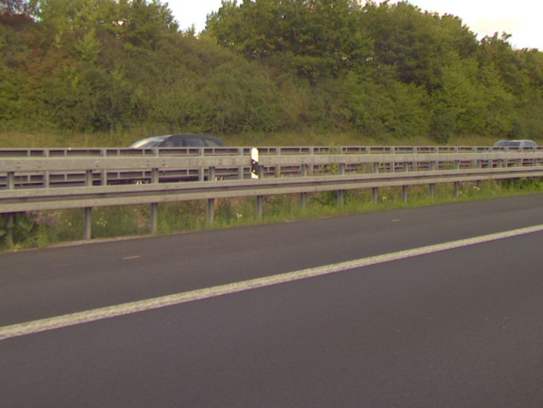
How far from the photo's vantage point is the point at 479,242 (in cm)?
1031

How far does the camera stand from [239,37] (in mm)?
52404

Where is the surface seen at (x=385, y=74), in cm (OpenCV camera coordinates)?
(972, -1071, 5768)

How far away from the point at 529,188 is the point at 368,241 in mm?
12634

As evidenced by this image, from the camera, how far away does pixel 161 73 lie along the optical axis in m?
43.6

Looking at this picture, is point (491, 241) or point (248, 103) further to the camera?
point (248, 103)

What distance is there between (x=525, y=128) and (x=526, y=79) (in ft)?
30.3

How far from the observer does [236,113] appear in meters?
43.5

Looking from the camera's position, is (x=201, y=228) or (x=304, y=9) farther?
(x=304, y=9)

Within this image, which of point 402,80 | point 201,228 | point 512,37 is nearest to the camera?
point 201,228

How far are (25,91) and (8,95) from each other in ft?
3.20

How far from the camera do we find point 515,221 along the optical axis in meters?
12.7

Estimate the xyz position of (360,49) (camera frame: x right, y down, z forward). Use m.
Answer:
(7.34, -12.36, 55.33)

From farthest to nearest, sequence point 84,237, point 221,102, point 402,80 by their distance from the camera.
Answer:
1. point 402,80
2. point 221,102
3. point 84,237

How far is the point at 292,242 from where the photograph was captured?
31.8 feet

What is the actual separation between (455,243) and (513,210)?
215 inches

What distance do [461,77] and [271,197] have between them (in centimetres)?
5038

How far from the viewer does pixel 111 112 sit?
37.7m

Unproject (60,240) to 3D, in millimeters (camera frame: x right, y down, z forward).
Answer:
(-3196, 543, 9830)

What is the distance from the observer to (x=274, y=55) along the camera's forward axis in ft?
175

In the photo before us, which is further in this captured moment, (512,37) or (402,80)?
(512,37)

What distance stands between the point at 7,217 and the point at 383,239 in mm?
5536

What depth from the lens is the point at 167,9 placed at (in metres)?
52.5
